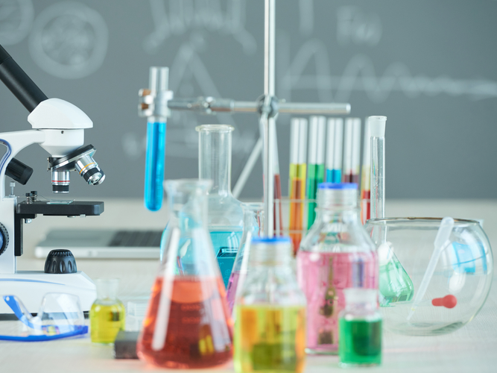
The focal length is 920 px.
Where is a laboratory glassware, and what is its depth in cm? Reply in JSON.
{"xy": [386, 254], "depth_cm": 79.6}
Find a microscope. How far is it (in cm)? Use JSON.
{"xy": [9, 212], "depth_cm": 90.2}
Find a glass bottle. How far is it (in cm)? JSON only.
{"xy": [334, 262], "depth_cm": 72.0}
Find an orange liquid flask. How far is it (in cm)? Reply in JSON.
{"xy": [188, 290], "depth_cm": 69.6}
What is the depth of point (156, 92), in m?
0.74
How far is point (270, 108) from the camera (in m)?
0.73
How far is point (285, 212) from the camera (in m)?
1.27
